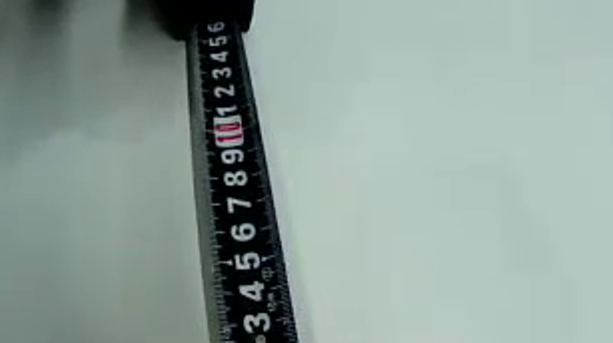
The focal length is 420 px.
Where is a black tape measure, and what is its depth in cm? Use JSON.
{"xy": [252, 316], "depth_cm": 12.5}
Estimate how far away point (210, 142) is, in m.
0.15
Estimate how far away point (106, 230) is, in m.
0.15
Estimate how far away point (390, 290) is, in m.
0.14
